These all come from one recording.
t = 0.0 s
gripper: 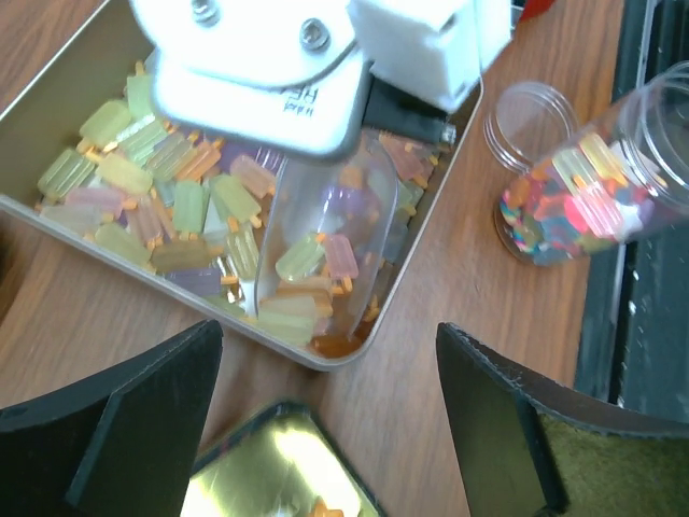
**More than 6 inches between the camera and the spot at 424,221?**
yes

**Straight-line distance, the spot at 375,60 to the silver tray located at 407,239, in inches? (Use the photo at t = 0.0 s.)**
6.6 inches

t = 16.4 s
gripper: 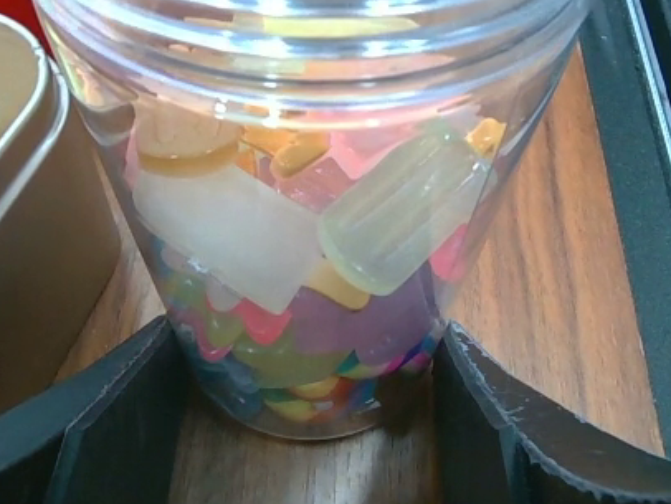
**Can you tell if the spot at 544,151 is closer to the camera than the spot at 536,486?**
no

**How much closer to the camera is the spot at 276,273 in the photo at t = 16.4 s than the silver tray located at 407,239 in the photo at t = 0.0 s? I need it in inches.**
6.0 inches

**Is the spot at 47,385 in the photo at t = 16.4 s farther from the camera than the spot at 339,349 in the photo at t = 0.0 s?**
no

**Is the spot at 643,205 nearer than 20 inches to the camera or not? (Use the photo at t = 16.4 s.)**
yes

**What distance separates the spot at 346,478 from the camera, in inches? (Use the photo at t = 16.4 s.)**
5.6 inches

